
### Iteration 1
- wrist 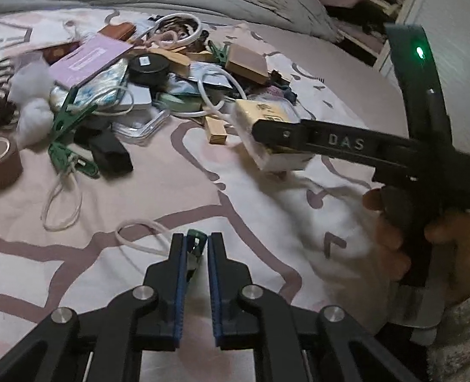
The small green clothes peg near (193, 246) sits 15.2 cm from the camera.

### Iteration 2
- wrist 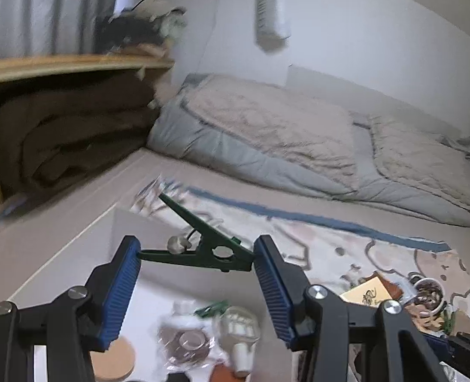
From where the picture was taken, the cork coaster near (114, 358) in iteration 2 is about 23.5 cm away.
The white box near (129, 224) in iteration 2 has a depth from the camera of 35.1 cm.
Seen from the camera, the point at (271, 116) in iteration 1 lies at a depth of 23.7 cm.
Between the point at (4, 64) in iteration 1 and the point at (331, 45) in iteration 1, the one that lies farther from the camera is the point at (331, 45) in iteration 1.
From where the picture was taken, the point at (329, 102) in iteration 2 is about 117.2 cm away.
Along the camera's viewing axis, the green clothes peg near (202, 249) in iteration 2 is 11.1 cm out.
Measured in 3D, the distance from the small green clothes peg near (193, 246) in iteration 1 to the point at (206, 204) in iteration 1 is 5.2 cm.
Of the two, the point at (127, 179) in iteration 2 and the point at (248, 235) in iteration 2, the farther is the point at (127, 179) in iteration 2.
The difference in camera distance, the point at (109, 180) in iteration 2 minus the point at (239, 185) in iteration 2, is -18.4 cm.
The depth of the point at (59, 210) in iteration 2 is 46.7 cm.
